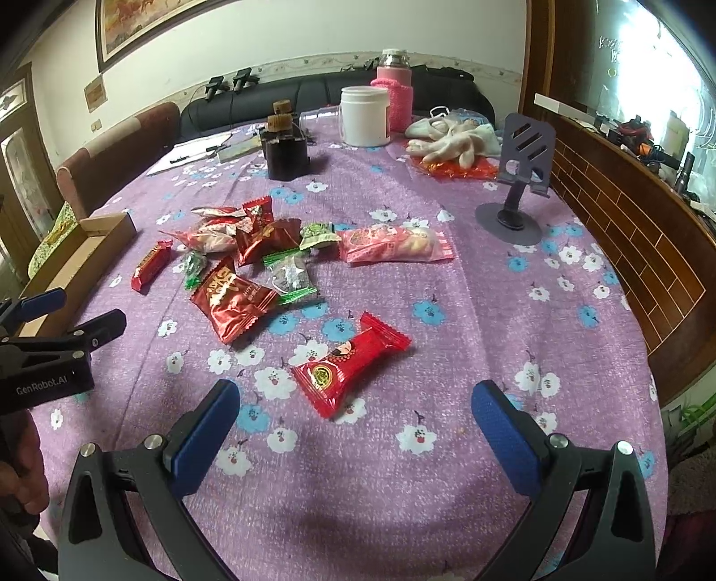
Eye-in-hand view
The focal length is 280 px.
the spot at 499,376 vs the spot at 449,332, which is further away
spot at 449,332
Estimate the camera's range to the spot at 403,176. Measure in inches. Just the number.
12.6
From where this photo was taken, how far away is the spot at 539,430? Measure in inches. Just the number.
2.6
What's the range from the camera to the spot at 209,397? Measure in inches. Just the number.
3.4
